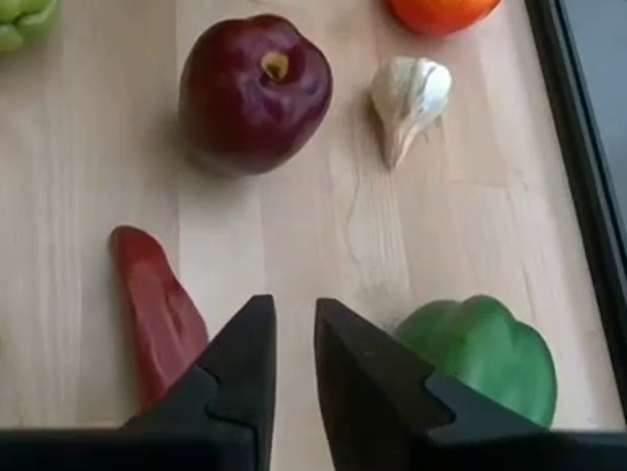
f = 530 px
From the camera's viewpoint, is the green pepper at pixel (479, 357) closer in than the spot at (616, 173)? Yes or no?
yes

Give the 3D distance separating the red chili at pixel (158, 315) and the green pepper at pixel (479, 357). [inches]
5.7 inches

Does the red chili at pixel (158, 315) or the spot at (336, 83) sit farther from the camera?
the spot at (336, 83)

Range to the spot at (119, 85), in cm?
27.6 centimeters

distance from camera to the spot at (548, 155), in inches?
16.6 inches

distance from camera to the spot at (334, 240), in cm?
31.2 centimeters

